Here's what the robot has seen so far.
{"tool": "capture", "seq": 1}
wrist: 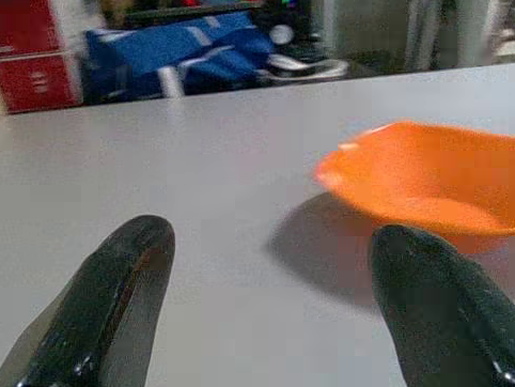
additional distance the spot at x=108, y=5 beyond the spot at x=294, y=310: 84.8 cm
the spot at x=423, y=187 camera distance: 38.3 cm
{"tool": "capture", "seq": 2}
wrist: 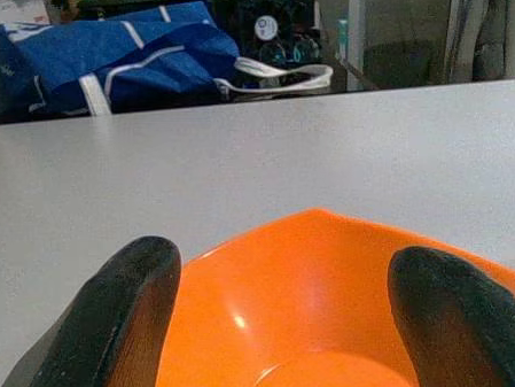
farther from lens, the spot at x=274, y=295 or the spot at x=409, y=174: the spot at x=409, y=174
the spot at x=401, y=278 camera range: 9.5 cm
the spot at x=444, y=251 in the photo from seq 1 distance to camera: 8.0 cm
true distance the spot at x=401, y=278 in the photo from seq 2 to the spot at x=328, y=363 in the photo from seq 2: 14.4 cm
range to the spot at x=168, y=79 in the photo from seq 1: 80.0 cm
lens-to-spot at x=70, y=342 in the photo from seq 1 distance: 5.9 cm
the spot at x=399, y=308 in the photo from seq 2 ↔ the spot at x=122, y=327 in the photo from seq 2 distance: 6.0 cm
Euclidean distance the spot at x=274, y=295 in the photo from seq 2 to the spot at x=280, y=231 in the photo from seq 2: 3.5 cm
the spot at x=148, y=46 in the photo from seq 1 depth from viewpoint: 80.2 cm
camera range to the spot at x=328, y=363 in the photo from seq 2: 22.4 cm
